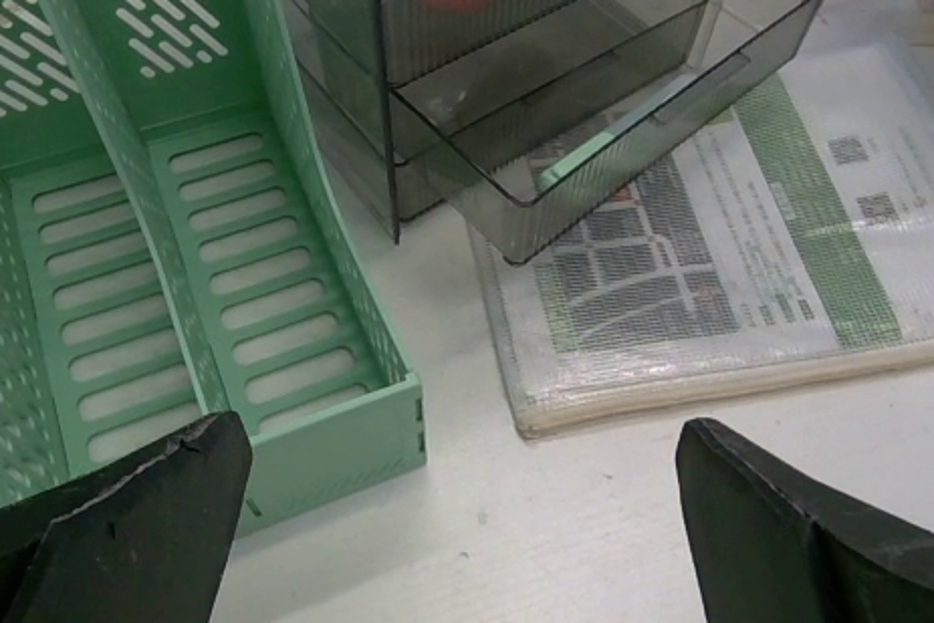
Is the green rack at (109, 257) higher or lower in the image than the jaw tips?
higher
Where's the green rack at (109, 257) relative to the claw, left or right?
left
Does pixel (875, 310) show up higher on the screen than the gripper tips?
yes
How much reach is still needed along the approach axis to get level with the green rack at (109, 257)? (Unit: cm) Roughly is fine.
approx. 23 cm
